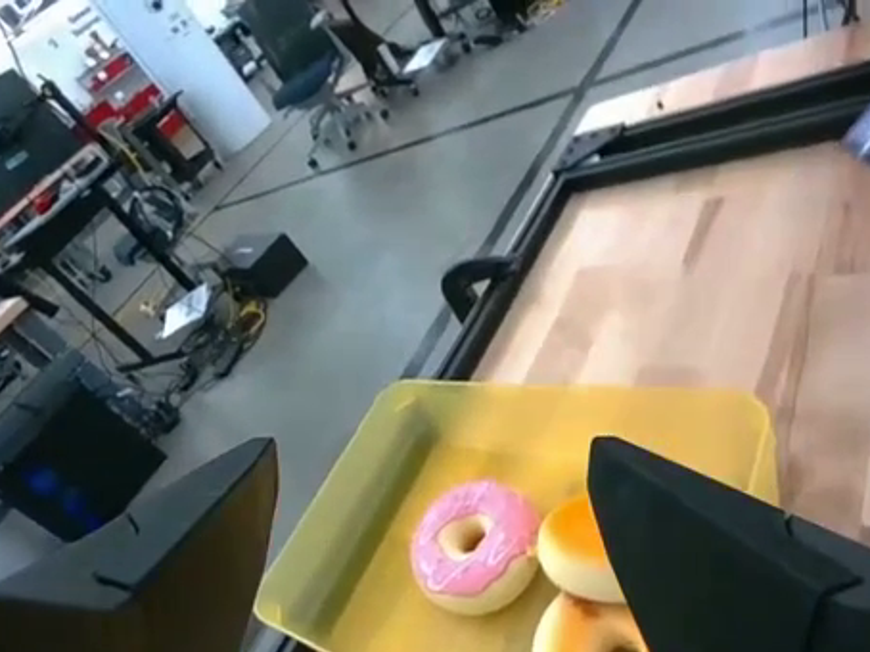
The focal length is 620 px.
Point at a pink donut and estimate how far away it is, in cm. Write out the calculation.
Position in the image: (474, 539)
Opposite edges: (447, 608), (507, 488)
Apparent size = √((507 − 447)² + (608 − 488)²) = 134 px
Actual size ≈ 7.8 cm
Distance from the camera = focal length × actual size / apparent size = 620 × 7.8 / 134 = 36.1 cm
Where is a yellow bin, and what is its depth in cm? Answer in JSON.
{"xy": [447, 434], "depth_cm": 46.4}
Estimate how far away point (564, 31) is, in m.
3.774
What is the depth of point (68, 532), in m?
2.560
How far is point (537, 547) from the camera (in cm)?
31.3
